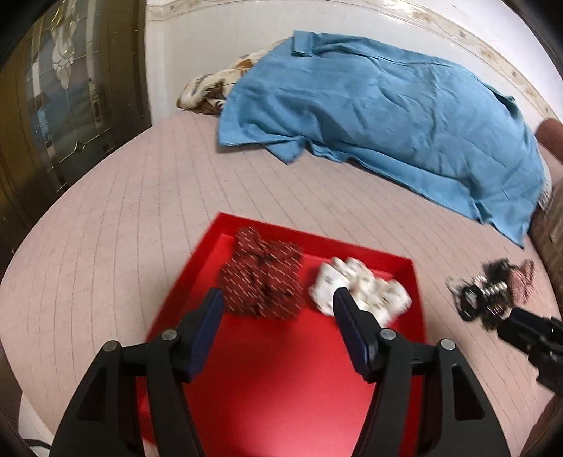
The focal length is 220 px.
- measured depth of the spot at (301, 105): 0.41 m
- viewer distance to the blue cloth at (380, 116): 0.38 m
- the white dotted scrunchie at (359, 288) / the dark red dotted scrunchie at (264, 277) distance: 0.09 m
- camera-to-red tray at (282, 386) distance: 0.15 m
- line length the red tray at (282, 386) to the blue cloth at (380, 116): 0.49 m
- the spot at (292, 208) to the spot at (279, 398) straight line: 0.24 m
